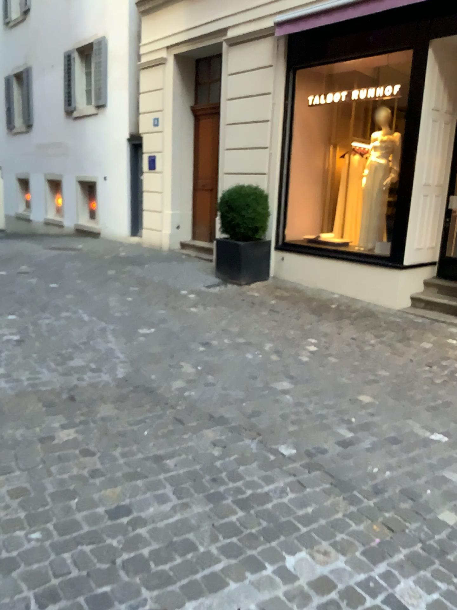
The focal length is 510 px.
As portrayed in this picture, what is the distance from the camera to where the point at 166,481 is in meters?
2.36

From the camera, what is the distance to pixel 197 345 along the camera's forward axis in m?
4.56

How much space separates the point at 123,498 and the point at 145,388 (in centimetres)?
130

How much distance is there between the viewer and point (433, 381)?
4273 mm

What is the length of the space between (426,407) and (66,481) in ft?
8.42

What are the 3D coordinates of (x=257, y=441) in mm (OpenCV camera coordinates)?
(166, 800, 2881)

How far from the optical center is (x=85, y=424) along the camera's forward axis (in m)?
2.83

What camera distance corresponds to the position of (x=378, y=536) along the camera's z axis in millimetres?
2152

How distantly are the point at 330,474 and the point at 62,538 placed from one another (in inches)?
52.7

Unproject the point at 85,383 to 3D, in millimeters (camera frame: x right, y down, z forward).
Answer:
(-943, 567, 3406)

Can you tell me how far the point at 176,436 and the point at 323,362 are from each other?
2016 mm

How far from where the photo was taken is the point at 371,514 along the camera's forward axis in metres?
2.30

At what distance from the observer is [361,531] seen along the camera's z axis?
2.17 m

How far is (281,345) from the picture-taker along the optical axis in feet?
15.9

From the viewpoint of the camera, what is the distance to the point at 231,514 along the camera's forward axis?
2172 millimetres

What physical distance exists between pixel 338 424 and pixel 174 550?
5.25ft

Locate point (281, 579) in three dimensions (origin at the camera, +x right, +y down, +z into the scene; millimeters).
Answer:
(191, 1006, 1838)

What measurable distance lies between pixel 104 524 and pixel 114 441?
69 centimetres
